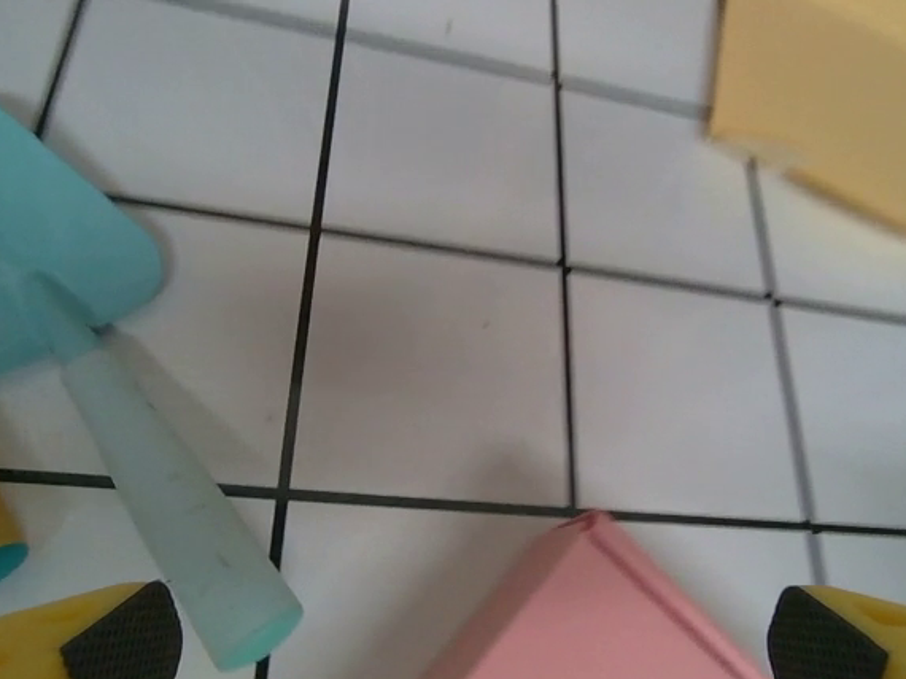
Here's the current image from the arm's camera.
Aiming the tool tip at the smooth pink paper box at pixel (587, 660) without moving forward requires 1.3 in to the right and 3.0 in down.
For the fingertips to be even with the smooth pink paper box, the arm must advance 2.2 in.
